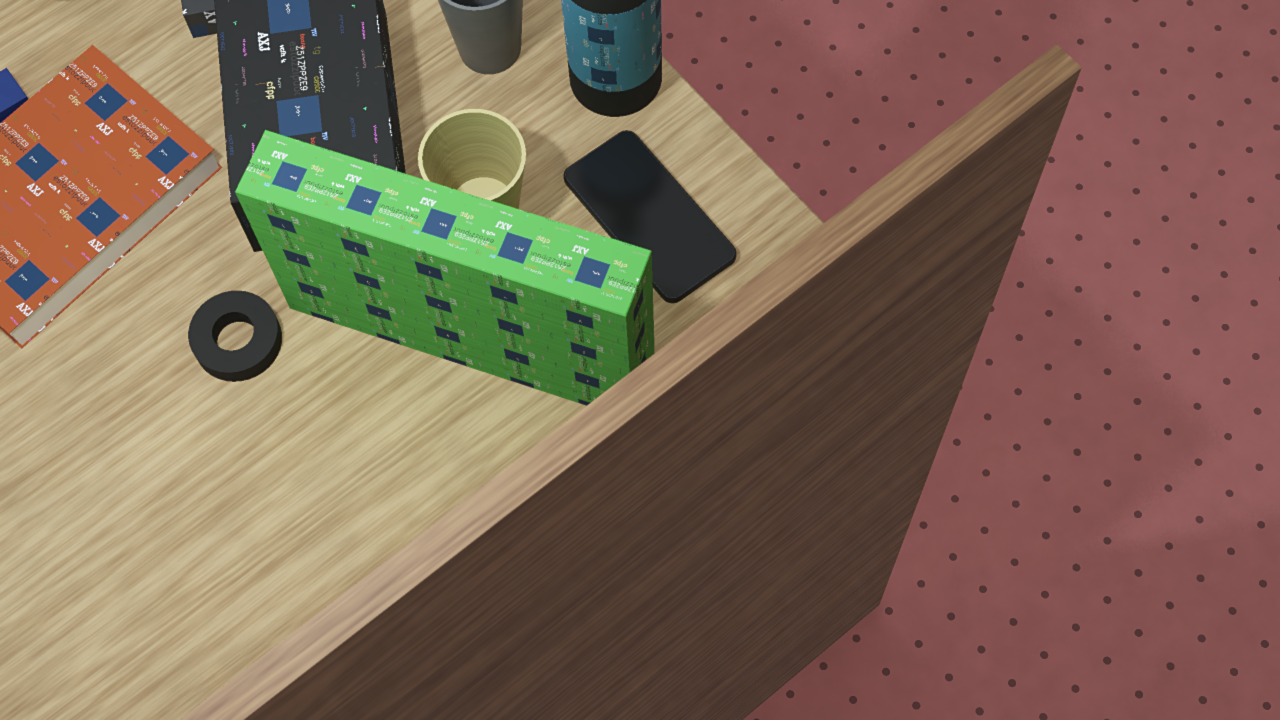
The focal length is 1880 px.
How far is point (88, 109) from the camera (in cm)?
149.8
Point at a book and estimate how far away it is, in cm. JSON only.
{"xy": [85, 186], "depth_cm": 147.1}
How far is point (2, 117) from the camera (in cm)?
151.0
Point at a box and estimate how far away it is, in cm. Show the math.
Location: (306, 81)
Endpoints: (224, 126), (397, 112)
Apparent span = √((397 − 224)² + (126 − 112)²) = 174 px
Physical span ≈ 13.1 cm
Depth = focal length × physical span ÷ apparent span = 1880 × 13.1 ÷ 174 = 141.5 cm
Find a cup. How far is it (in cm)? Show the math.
Location: (475, 155)
Endpoints: (425, 135), (524, 166)
Apparent span = √((524 − 425)² + (166 − 135)²) = 104 px
Physical span ≈ 7.9 cm
Depth = focal length × physical span ÷ apparent span = 1880 × 7.9 ÷ 104 = 142.8 cm
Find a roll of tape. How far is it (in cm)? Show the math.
Location: (225, 315)
Endpoints: (215, 296), (255, 376)
Apparent span = √((255 − 215)² + (376 − 296)²) = 89 px
Physical span ≈ 7.2 cm
Depth = focal length × physical span ÷ apparent span = 1880 × 7.2 ÷ 89 = 152.1 cm
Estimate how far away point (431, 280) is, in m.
1.30
